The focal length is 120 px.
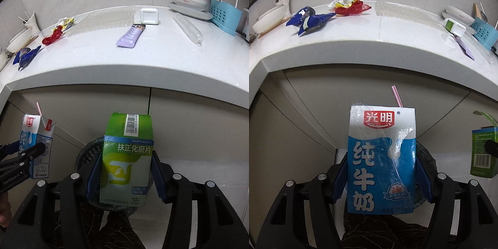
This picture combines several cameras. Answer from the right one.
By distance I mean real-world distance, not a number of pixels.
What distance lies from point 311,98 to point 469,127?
1.692ft

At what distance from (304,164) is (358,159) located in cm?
37.4

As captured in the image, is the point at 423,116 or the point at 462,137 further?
the point at 462,137

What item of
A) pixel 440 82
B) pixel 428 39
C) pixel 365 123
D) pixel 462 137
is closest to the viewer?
pixel 365 123

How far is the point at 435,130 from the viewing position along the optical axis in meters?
0.38

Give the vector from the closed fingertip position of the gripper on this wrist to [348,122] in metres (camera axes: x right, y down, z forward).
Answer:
(-0.088, -0.044, 0.235)

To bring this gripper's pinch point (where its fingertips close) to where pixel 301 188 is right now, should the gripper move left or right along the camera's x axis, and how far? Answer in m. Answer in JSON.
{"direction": "left", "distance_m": 0.063}

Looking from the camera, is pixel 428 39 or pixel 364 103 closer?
pixel 428 39

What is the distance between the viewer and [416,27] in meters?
0.15

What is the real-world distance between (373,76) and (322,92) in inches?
4.70

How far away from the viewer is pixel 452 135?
0.41m

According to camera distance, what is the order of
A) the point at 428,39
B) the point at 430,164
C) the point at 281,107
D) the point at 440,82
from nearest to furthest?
the point at 430,164, the point at 428,39, the point at 440,82, the point at 281,107

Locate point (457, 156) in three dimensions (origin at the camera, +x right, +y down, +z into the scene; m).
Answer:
(0.769, 0.302, 0.862)

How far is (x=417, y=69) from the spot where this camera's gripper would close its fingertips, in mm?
123

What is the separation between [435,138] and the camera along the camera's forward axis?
17.94 inches

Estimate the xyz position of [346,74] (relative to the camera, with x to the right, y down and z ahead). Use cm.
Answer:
(-4.7, -8.6, 18.6)

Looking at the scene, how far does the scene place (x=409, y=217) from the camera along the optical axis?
676mm

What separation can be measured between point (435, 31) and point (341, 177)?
0.952 ft

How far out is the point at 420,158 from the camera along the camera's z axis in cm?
9.6

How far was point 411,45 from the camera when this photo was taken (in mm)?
112

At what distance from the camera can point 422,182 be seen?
78mm

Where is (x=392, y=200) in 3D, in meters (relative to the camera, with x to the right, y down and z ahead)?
(0.016, 0.068, 0.088)

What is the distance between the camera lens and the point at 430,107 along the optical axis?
254 mm

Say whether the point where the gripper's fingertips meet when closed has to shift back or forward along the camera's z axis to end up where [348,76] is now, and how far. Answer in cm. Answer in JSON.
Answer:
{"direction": "forward", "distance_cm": 6.1}

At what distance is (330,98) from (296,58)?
5.20 inches

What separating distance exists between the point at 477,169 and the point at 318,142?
54.8 cm

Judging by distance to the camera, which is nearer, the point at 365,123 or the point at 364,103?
the point at 365,123
